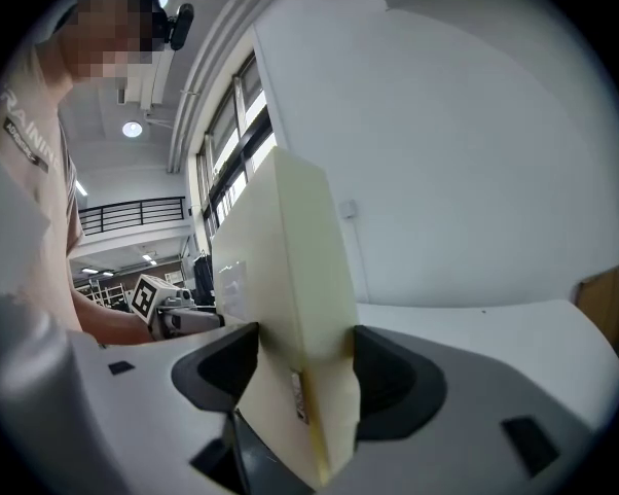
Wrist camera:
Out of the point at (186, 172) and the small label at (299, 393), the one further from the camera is the point at (186, 172).
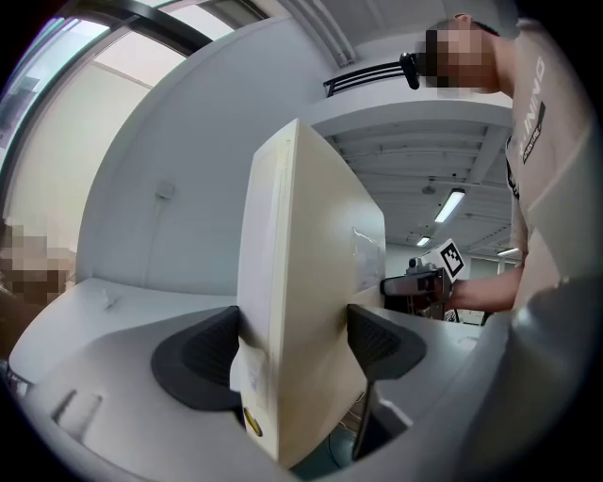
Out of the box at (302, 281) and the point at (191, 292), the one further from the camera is the point at (191, 292).
